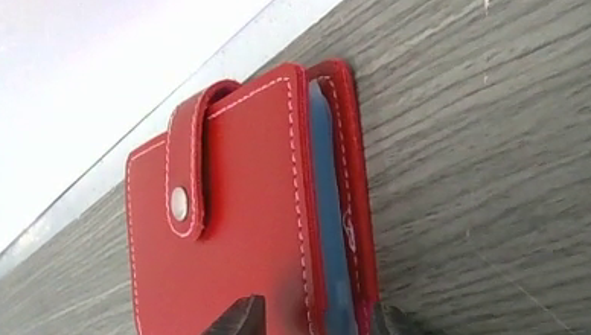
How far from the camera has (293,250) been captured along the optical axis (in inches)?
6.00

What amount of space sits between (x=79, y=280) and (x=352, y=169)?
218 mm

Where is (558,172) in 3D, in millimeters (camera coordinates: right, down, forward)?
(47, 1, 116)

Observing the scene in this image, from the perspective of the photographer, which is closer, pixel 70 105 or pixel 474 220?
pixel 474 220

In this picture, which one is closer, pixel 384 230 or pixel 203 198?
pixel 384 230

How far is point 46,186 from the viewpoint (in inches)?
13.55

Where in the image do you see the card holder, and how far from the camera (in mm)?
[247, 239], 167 mm

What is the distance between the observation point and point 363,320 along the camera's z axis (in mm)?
149

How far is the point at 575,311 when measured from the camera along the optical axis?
112 millimetres

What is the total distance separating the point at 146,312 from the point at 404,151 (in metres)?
0.11

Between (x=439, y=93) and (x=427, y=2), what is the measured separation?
2.0cm

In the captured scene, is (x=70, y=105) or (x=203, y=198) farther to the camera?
(x=70, y=105)

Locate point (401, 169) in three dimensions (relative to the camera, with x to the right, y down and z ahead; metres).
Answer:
(0.024, 0.001, 0.148)

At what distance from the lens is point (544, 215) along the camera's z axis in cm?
11.8

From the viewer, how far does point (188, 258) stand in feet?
0.62

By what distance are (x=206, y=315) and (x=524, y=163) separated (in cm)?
9.9

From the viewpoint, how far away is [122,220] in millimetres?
281

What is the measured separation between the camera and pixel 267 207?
0.524 feet
